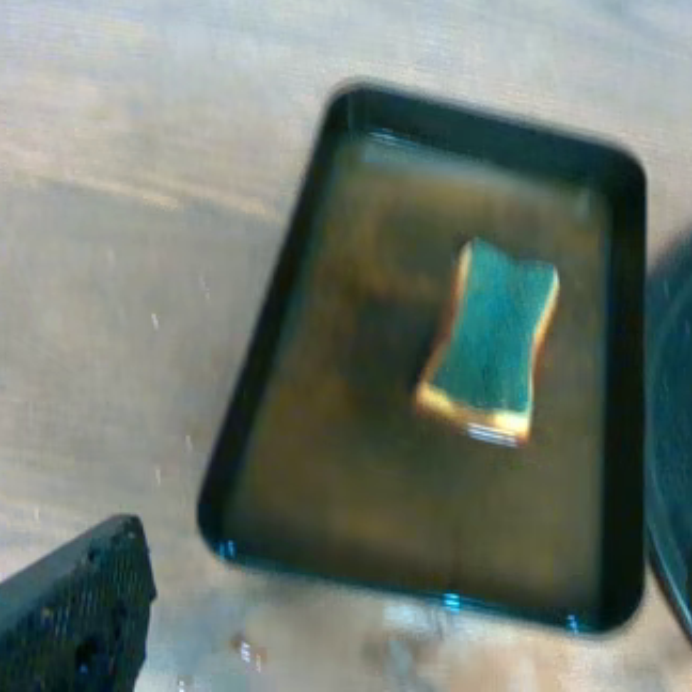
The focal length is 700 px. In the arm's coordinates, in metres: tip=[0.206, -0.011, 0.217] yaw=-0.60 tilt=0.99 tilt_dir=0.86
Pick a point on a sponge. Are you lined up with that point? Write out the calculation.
Sponge: at (475, 389)
Spot straight below the gripper: (326, 653)
Gap right in the image ~ 0.059 m
Gap up in the image ~ 0.111 m
Image right, in the arm's axes = (cos(yaw), sin(yaw)) = (cos(-0.60), sin(-0.60)) = (0.825, -0.565)
Image up, in the arm's axes = (-sin(yaw), cos(yaw)) = (0.565, 0.825)
Move = gap right * image right + gap up * image up = 0.059 * (0.825, -0.565) + 0.111 * (0.565, 0.825) = (0.111, 0.058) m
New position = tip + move = (0.206, -0.011) + (0.111, 0.058) = (0.317, 0.047) m
Length of the move = sqrt(0.111**2 + 0.058**2) = 0.125 m
Lined up (within 0.02 m)? 0.125 >= 0.02, so no
